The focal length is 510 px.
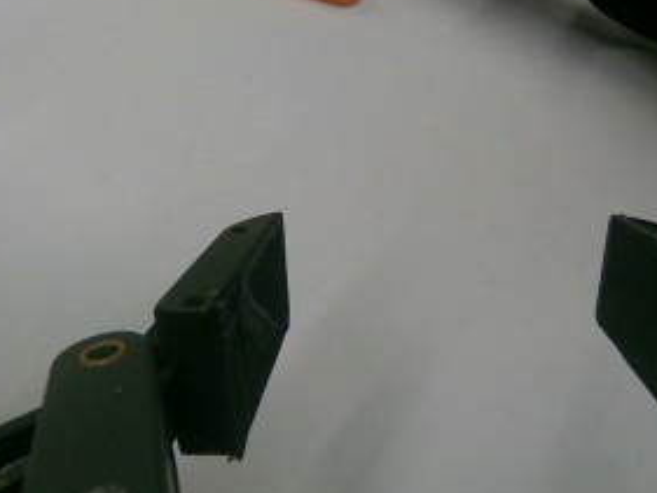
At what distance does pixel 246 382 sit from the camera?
84 mm

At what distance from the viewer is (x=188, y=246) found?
202 mm

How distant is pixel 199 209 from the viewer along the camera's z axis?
0.701 feet

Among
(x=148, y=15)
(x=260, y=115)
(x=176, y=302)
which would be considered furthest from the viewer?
(x=148, y=15)

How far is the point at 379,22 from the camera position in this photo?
323mm

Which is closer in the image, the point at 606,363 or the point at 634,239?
the point at 634,239

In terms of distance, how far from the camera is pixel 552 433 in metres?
0.17

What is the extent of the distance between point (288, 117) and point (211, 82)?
4.5cm

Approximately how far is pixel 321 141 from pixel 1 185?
5.11 inches

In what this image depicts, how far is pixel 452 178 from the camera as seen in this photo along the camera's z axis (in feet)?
0.79

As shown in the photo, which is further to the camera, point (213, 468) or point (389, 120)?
point (389, 120)

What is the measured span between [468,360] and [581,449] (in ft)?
0.16

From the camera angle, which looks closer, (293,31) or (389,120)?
(389,120)

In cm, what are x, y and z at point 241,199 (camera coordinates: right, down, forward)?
(-3.5, -2.0, 21.9)

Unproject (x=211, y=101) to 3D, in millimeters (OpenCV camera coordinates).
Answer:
(-56, -71, 255)

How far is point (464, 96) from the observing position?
0.28 metres

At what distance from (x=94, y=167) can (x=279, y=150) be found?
0.08 meters

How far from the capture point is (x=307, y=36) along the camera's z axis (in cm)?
30.2

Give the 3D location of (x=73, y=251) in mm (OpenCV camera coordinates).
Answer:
(-91, 2, 196)

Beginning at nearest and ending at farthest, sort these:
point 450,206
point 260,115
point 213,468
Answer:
point 213,468 → point 450,206 → point 260,115

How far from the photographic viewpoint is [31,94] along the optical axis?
24.5 cm

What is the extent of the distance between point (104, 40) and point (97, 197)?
111 millimetres

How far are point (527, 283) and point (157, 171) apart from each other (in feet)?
0.53
